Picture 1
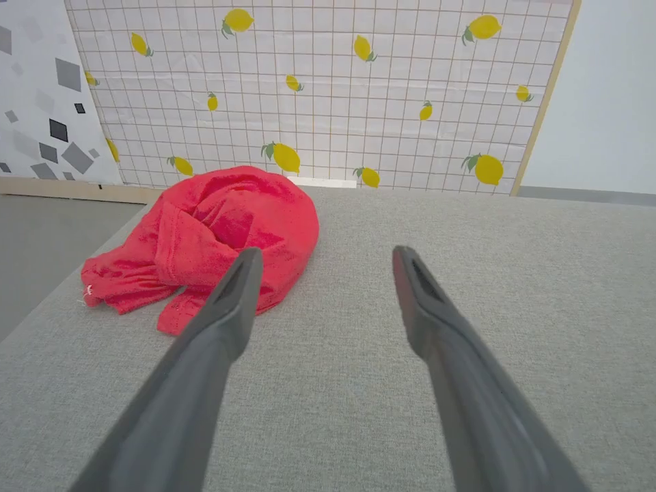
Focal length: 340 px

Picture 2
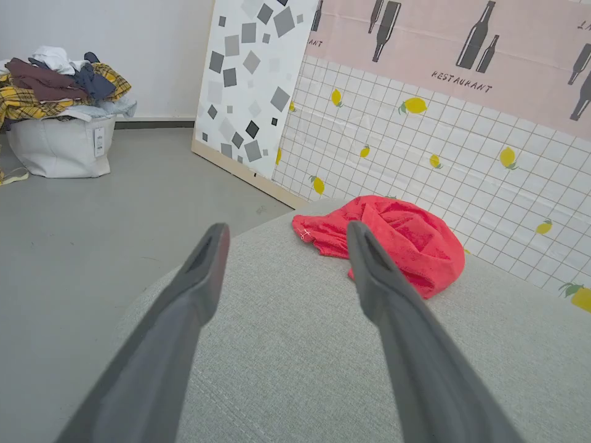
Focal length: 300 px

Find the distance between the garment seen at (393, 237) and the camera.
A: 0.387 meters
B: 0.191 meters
A
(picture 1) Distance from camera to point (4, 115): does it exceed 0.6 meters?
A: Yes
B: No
A
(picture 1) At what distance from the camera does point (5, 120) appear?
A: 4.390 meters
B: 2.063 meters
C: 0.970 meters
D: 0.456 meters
C
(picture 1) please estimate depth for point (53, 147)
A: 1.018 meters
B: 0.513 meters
A
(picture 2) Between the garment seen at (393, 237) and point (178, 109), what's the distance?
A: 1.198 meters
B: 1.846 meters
B
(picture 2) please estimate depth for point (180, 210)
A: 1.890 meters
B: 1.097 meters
B
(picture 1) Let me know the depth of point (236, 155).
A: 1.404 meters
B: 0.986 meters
B
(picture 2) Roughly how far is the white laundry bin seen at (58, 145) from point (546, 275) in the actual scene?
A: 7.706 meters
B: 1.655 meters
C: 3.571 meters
B
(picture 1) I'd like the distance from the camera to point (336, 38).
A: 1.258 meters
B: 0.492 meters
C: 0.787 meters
C
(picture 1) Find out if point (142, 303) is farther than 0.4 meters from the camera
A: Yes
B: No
B
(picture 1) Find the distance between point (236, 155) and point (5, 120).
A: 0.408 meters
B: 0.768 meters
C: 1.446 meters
B
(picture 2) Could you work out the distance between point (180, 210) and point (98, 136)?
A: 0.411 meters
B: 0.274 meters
A
